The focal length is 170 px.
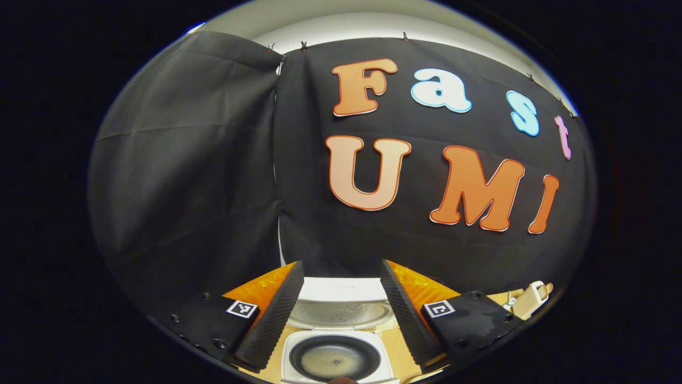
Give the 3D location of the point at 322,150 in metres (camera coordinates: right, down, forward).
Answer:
(-0.086, -0.222, 0.734)

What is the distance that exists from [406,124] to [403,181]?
23.8cm

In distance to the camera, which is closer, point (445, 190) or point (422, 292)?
point (422, 292)

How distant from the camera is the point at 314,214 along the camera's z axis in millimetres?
822

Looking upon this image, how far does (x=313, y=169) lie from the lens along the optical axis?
77.0 cm

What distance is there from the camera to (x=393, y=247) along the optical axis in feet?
2.08

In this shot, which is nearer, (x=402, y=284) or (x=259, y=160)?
(x=402, y=284)

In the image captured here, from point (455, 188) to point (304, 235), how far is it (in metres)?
0.75

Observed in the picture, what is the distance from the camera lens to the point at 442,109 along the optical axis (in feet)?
1.49

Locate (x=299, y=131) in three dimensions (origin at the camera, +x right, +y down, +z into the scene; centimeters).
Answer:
(-20.1, -34.1, 74.4)

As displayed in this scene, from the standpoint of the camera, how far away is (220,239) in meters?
0.54

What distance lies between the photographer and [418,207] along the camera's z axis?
0.56 m

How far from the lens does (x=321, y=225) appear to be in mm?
808

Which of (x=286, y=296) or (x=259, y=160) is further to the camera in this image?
(x=259, y=160)

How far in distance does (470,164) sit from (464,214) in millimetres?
202

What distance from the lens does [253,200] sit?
28.01 inches

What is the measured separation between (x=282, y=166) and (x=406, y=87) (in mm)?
708
